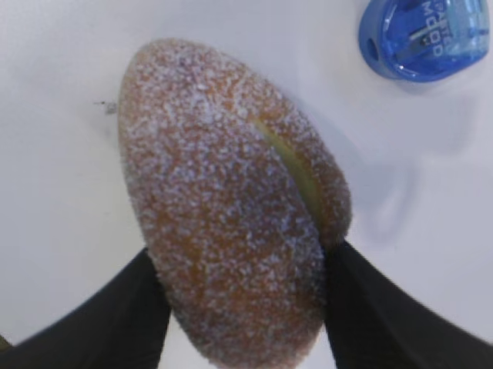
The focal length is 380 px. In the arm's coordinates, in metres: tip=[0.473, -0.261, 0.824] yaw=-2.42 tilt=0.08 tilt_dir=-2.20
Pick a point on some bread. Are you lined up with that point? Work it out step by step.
Bread: pixel (231, 207)
Going straight down, the gripper lands at: (244, 248)
Error right in the image ≈ -0.006 m
Error up in the image ≈ 0.028 m
Image right, in the arm's axes = (cos(yaw), sin(yaw)) = (cos(-2.42), sin(-2.42)) = (-0.751, -0.661)
Image up, in the arm's axes = (-sin(yaw), cos(yaw)) = (0.661, -0.751)
Move = error right * image right + error up * image up = -0.006 * (-0.751, -0.661) + 0.028 * (0.661, -0.751) = (0.023, -0.017) m
Goal = tip + move = (0.473, -0.261) + (0.023, -0.017) = (0.496, -0.278) m
Distance to move = sqrt(0.023^2 + (-0.017)^2) = 0.029 m
Lined up (within 0.02 m)? 0.029 >= 0.02, so no
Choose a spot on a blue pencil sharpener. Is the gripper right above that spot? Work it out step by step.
Blue pencil sharpener: pixel (424, 38)
Going straight down, the gripper lands at: (244, 248)
Error right in the image ≈ 0.063 m
Error up in the image ≈ 0.061 m
Image right, in the arm's axes = (cos(yaw), sin(yaw)) = (cos(-2.42), sin(-2.42)) = (-0.751, -0.661)
Image up, in the arm's axes = (-sin(yaw), cos(yaw)) = (0.661, -0.751)
Move = error right * image right + error up * image up = 0.063 * (-0.751, -0.661) + 0.061 * (0.661, -0.751) = (-0.007, -0.087) m
Goal = tip + move = (0.473, -0.261) + (-0.007, -0.087) = (0.466, -0.348) m
Distance to move = sqrt((-0.007)^2 + (-0.087)^2) = 0.087 m
Lined up (within 0.02 m)? 0.087 >= 0.02, so no
